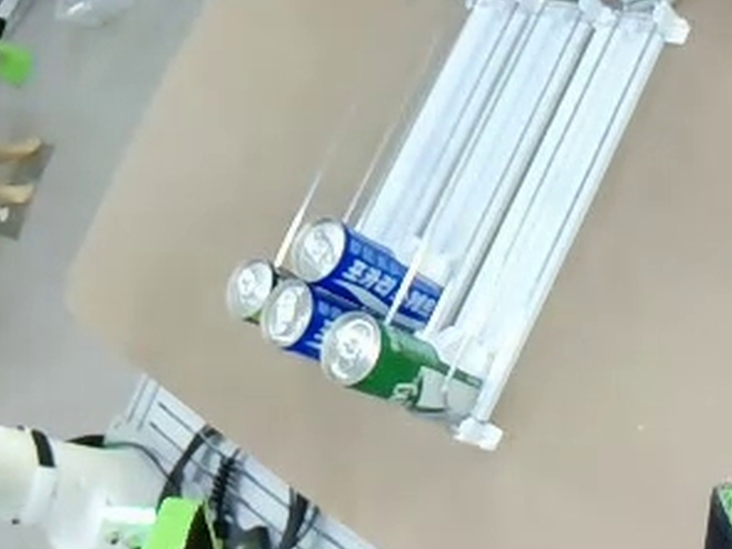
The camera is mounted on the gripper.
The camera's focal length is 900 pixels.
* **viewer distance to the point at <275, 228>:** 37 in.
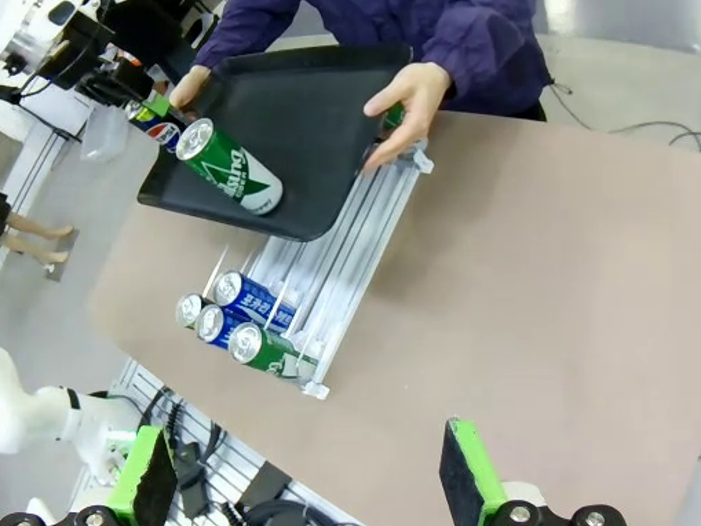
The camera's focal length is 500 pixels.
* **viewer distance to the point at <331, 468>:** 25 in.
